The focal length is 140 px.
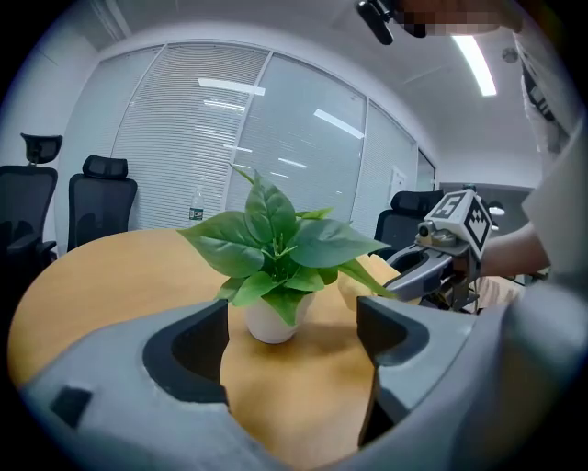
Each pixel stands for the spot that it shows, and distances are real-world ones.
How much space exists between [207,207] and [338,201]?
108.0 centimetres

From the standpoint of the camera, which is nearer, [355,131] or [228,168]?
[228,168]

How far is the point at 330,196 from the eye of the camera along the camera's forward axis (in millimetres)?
1178

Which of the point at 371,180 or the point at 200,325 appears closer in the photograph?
the point at 200,325

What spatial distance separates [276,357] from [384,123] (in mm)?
2199

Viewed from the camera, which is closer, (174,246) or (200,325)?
(200,325)

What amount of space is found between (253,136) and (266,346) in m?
1.170

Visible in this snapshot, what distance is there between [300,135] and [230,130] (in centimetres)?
55.0

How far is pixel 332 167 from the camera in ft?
3.723

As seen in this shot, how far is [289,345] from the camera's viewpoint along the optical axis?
169 mm

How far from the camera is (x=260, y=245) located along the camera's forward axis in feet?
0.455

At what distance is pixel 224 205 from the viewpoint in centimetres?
91.6

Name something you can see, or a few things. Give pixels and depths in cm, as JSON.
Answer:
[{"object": "small white flower pot", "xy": [268, 323], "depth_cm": 14.9}]

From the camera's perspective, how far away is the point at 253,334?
0.168 meters

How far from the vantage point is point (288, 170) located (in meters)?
1.021

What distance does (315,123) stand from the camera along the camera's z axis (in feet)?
3.309

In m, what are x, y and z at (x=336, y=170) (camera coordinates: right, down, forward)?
(0.376, -0.559, 1.153)

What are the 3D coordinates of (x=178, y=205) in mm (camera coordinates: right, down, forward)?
(-832, -197, 818)
